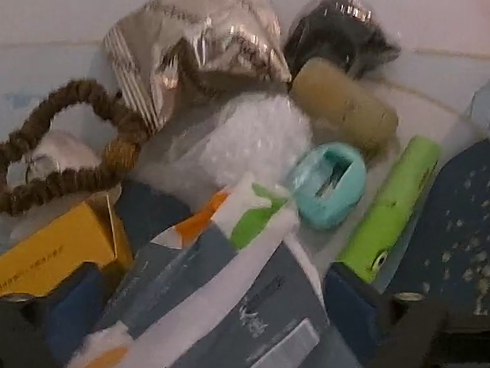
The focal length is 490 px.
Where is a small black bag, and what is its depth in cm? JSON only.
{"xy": [340, 32], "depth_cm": 23.5}
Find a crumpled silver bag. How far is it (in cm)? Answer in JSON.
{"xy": [199, 39], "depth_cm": 21.7}
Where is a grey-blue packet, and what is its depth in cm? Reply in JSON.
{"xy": [212, 315], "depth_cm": 14.5}
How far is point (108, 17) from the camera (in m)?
0.296
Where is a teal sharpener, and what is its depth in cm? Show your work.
Location: (327, 186)
Endpoints: (299, 161), (354, 206)
Span in the image = √((354 − 299)² + (206 − 161)²) = 71 px
Real span ≈ 3.0 cm
Distance from the camera = focal length × real span ÷ span in the image = 490 × 3.0 ÷ 71 = 20.7 cm
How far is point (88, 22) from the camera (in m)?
0.296
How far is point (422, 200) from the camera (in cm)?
21.1
